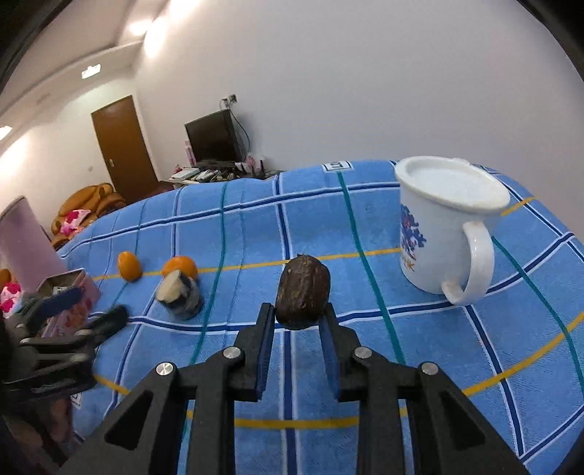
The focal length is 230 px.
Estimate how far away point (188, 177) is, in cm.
195.5
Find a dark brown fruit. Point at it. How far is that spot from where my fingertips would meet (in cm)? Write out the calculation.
Where the fingertips would meet: at (296, 313), depth ~ 12.9 cm
Dark brown fruit: at (305, 281), depth ~ 10.4 cm
Forward = object depth - fingertip depth = 10.4 - 12.9 = -2.5 cm
Right of the fingertips ~ 0.4 cm
Down from the fingertips ~ -2.3 cm
Straight-line distance = sqrt(forward**2 + right**2 + down**2) = sqrt((-2.5)**2 + 0.4**2 + (-2.3)**2) = 3.4 cm
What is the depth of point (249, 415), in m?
0.117
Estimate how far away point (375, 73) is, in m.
0.776
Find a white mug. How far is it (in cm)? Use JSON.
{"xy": [453, 203], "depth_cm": 11.0}
